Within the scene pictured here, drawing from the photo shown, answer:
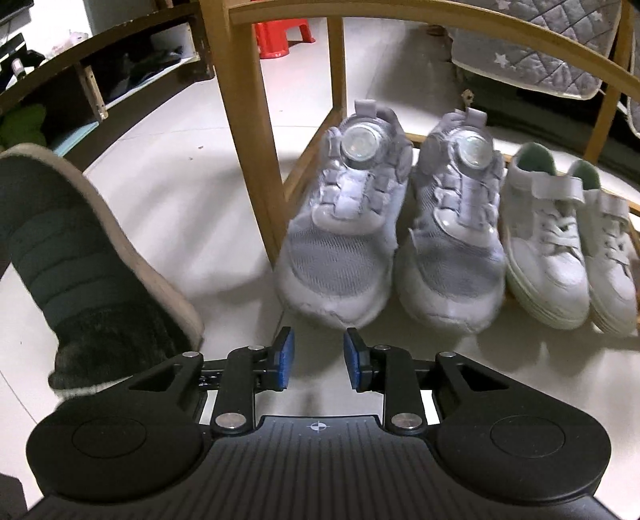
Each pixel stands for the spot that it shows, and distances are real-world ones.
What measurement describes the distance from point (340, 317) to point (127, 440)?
0.450ft

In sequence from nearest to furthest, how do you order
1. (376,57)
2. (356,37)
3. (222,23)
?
(222,23)
(376,57)
(356,37)

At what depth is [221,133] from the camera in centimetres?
52.3

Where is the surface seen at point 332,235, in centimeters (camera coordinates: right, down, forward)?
(0.8, -1.7, 18.9)

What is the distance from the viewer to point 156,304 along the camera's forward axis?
190mm

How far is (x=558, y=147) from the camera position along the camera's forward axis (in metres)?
0.44

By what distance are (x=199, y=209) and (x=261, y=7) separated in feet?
1.05

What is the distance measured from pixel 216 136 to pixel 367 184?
43.7cm

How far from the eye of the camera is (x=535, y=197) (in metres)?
0.20

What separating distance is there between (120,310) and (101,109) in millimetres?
668

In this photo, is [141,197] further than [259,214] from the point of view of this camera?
Yes

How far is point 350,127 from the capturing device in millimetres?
201

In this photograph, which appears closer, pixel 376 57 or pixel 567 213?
pixel 567 213

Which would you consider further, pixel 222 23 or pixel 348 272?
pixel 348 272

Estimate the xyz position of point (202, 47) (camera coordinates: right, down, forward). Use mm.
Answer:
(-381, -700, 736)

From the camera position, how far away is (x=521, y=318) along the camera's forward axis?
0.810ft

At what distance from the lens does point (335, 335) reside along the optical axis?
259 millimetres

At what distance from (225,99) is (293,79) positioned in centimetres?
68.1

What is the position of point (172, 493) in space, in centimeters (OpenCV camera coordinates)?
(-2.6, 4.1, 3.6)

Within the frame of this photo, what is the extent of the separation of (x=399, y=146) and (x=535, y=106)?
459 mm

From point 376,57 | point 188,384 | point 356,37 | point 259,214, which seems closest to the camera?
point 188,384

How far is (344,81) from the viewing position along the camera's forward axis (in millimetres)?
330

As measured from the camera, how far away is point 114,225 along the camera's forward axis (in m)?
0.18
